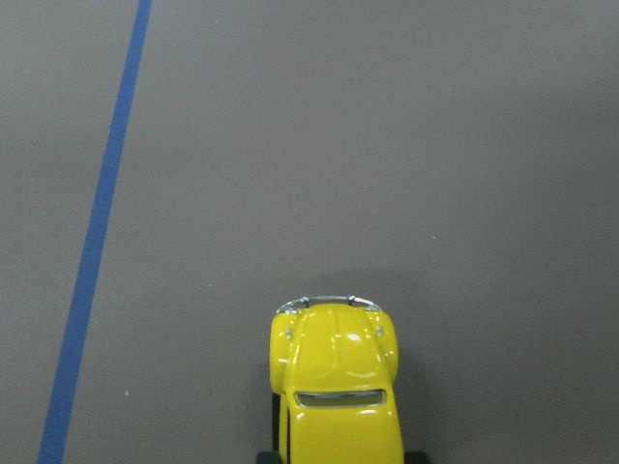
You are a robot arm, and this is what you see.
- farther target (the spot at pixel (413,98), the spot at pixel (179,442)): spot at pixel (413,98)
